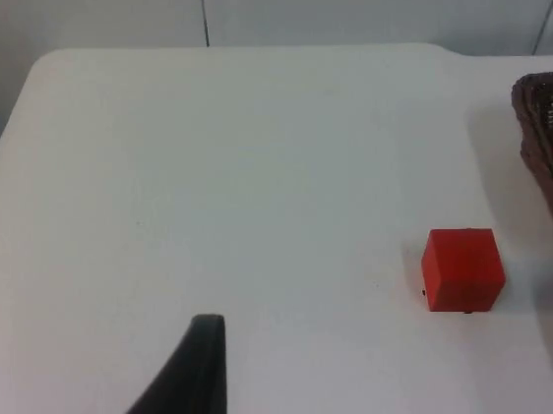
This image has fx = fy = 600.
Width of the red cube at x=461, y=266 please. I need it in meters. About 0.064 meters.
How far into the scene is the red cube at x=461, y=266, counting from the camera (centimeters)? About 46.9 centimeters.
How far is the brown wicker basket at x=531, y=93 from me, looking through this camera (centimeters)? About 56.4 centimeters.
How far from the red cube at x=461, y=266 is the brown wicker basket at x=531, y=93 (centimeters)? About 20.2 centimeters.
